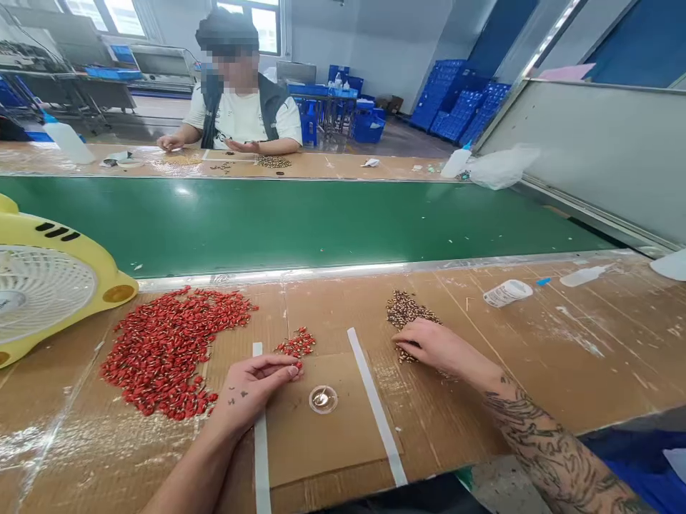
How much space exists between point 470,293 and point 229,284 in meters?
0.552

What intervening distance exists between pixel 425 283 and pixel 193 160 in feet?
3.640

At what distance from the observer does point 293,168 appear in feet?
3.173

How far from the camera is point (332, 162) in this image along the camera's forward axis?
109.1cm

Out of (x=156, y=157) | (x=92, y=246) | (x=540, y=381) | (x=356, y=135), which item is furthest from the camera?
(x=356, y=135)

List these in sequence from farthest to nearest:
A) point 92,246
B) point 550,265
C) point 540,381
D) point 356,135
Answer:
point 356,135
point 550,265
point 540,381
point 92,246

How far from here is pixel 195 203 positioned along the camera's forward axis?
3.433 ft

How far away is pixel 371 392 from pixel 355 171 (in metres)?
1.050

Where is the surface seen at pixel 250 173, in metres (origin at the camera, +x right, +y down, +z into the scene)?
(-0.383, -0.453, 0.885)

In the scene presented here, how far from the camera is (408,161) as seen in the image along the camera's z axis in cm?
121.4

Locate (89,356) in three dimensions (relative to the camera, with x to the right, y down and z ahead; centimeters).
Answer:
(-40.4, 20.9, 32.2)

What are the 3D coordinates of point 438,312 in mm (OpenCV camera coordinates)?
(199, 155, 496)

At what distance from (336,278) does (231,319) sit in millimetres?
241

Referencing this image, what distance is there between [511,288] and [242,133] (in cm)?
135.0

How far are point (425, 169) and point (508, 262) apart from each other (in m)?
0.771

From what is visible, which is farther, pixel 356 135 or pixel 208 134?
pixel 356 135

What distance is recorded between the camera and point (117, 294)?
0.362 m

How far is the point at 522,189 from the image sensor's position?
1.162 m

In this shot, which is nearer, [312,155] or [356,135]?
[312,155]

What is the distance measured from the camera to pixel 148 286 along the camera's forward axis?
422 millimetres

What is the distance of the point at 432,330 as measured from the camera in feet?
1.180

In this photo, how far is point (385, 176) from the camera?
1035mm

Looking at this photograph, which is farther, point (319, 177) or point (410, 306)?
point (319, 177)
